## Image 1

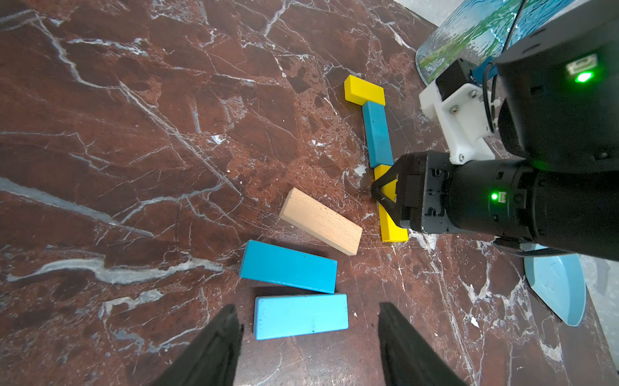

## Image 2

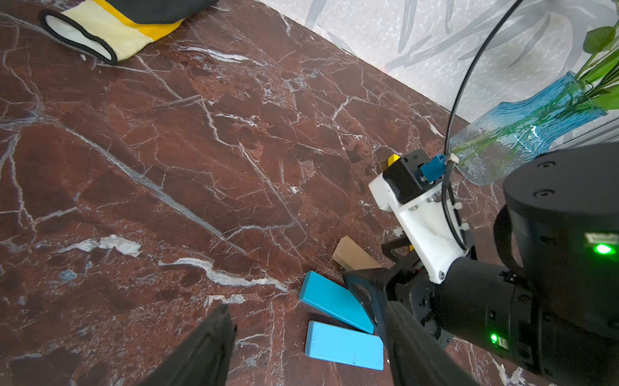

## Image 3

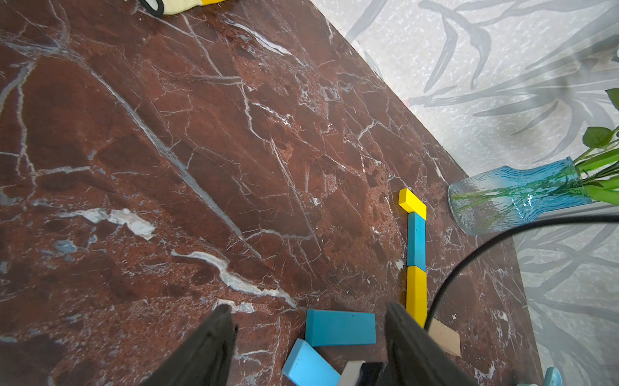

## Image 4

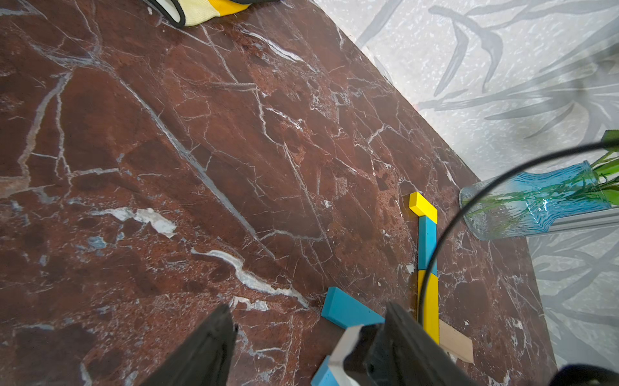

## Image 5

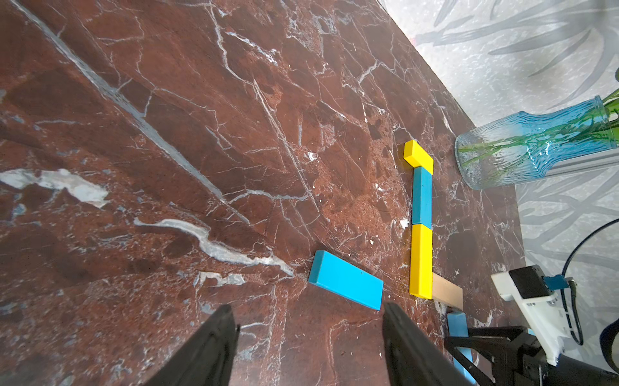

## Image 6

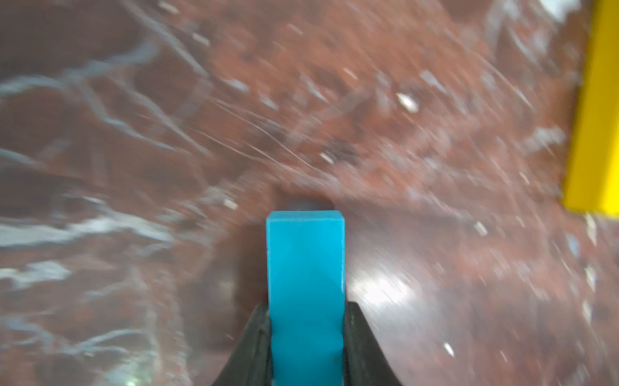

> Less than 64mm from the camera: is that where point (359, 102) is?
no
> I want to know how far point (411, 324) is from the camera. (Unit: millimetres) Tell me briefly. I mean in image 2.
About 77mm.
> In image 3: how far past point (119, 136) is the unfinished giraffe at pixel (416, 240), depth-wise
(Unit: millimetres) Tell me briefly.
Roughly 178mm farther from the camera.
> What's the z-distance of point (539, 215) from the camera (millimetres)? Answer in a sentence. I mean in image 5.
It's about 678mm away.
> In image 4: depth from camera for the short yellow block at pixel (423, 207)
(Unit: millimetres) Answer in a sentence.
It's roughly 383mm from the lens.
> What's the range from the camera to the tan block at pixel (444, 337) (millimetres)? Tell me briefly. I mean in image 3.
Depth: 326mm.
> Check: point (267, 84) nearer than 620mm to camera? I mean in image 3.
yes
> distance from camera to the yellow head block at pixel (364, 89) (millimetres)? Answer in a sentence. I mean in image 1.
It's roughly 306mm from the lens.
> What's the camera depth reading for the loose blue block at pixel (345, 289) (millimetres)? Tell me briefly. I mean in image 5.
Depth: 209mm.
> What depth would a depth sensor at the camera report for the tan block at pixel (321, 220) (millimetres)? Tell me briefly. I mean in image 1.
Roughly 223mm from the viewpoint.
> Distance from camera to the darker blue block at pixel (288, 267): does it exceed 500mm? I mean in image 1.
no
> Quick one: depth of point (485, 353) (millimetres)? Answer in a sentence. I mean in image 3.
I'd say 405mm.
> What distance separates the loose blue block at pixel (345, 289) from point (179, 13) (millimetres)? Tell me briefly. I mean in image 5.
Roughly 277mm in a straight line.
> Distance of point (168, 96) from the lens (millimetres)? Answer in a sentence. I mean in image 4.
Its depth is about 215mm.
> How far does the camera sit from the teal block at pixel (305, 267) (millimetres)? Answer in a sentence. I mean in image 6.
The camera is 81mm from the teal block at pixel (305, 267).
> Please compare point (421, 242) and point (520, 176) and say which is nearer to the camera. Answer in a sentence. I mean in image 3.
I'd say point (421, 242).
